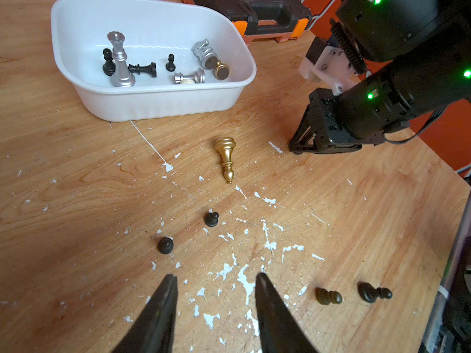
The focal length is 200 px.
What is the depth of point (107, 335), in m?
0.169
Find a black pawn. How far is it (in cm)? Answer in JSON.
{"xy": [109, 68], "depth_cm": 28.1}
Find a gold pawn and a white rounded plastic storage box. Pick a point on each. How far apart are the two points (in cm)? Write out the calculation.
Gold pawn: at (226, 143), depth ≈ 26.3 cm
White rounded plastic storage box: at (162, 27), depth ≈ 31.6 cm
Offset across the image ≈ 20.7 cm
Depth offset = 31.6 - 26.3 = 5.3 cm
Straight-line distance = √(offset across the image² + depth offset²) = √(20.7² + 5.3²) = 21.4 cm
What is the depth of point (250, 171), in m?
0.288
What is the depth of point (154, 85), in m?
0.302
